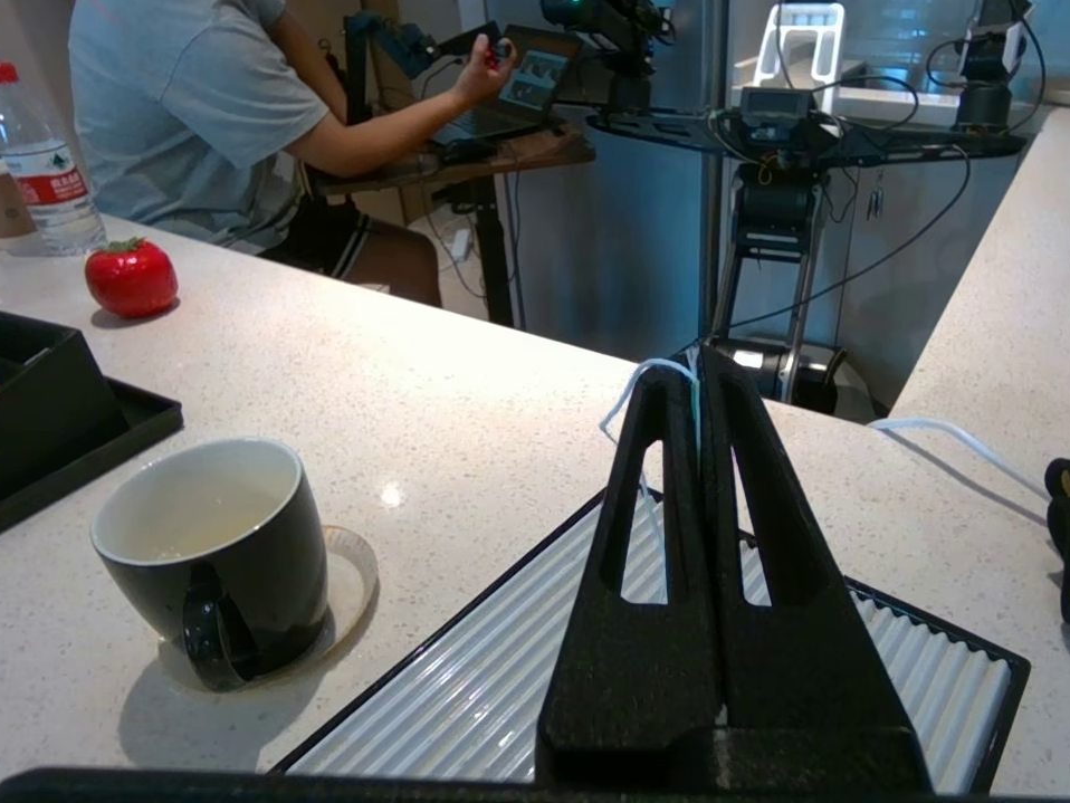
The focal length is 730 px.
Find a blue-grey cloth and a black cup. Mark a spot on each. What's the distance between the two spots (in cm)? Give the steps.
Blue-grey cloth: at (196, 103), depth ≈ 113.0 cm
Black cup: at (250, 620), depth ≈ 33.5 cm
Difference in the image plane ≈ 77.2 cm
Depth difference = 113.0 - 33.5 = 79.5 cm
Total distance = sqrt(difference in the image plane^2 + depth difference^2) = sqrt(77.2^2 + 79.5^2) = 110.8 cm
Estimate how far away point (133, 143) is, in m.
1.207
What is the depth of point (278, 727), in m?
0.342
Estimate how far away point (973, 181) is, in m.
1.348
